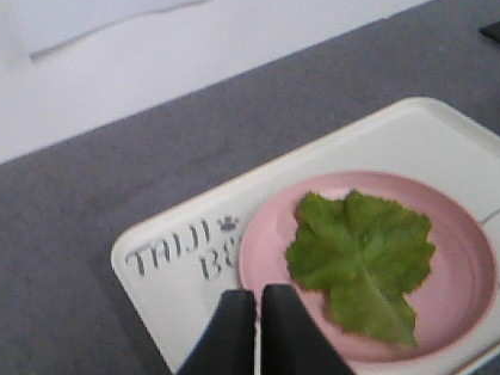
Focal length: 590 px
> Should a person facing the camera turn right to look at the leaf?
no
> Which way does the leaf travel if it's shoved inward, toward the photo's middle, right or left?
left
